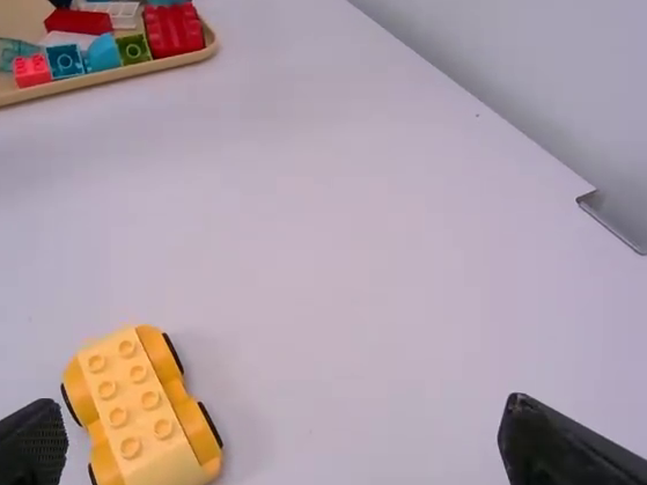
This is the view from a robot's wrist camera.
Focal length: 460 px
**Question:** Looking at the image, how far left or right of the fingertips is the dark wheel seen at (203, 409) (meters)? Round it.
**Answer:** 0.04 m to the left

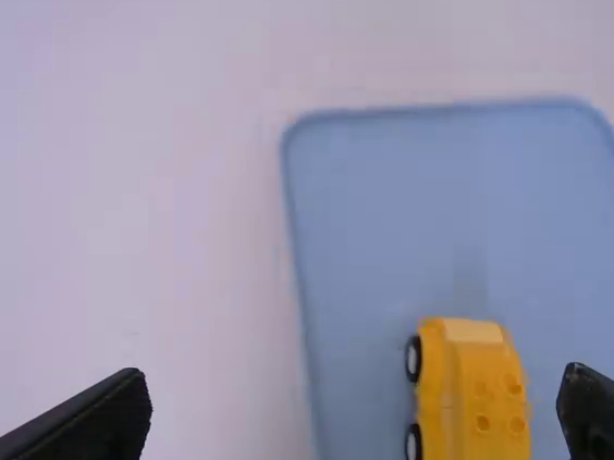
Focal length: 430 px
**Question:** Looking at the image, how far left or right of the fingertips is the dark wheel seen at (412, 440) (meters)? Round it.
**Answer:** 0.03 m to the right

